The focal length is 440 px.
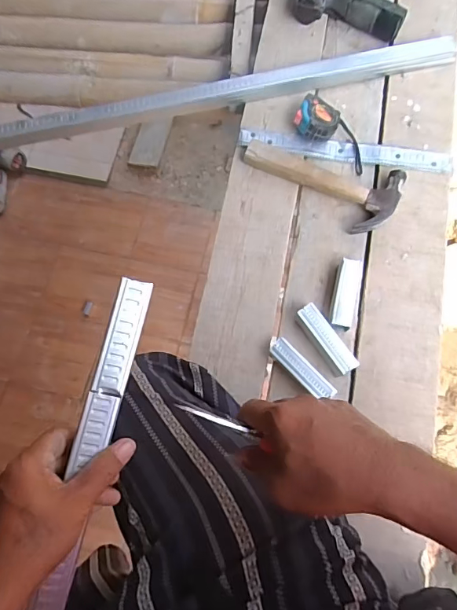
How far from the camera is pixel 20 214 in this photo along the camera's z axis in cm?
243.7

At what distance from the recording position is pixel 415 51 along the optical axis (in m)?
0.763

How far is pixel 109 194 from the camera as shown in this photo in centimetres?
242.0

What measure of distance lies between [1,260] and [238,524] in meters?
2.307

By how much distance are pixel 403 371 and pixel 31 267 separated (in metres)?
2.194

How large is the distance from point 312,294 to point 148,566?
16.01 inches

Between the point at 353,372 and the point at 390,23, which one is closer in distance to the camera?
the point at 353,372

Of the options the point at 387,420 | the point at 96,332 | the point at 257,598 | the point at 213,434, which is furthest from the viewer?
the point at 96,332

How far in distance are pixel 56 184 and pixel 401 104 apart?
2133 millimetres

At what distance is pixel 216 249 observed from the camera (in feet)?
2.242

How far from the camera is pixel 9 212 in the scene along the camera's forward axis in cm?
243.9

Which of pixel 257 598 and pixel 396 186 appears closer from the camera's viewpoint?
pixel 257 598

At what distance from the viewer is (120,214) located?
242.2 centimetres

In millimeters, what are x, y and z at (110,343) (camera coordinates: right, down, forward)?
(-105, 34, 392)

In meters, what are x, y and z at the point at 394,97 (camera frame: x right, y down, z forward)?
(0.287, -0.357, 0.761)

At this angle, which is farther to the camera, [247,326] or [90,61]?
[90,61]

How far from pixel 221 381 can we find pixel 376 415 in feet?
0.710

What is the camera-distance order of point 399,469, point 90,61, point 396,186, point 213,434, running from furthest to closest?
point 90,61, point 396,186, point 213,434, point 399,469

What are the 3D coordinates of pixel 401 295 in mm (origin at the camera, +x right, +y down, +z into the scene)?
(254, -14, 646)

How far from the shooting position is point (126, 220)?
7.942ft

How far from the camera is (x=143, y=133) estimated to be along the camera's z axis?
249.8cm

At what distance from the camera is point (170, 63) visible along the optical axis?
89.2 cm

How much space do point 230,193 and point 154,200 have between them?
181.7 cm
